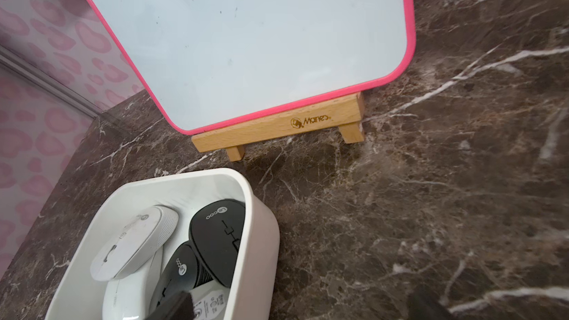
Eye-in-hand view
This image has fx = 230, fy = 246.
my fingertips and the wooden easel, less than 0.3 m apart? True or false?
True.
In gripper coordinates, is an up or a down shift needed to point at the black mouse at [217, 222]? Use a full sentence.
In the end effector's frame, the vertical direction toward the black mouse at [217, 222] is down.
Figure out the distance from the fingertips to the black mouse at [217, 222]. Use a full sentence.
The Euclidean distance from the gripper fingertips to the black mouse at [217, 222] is 0.136 m.
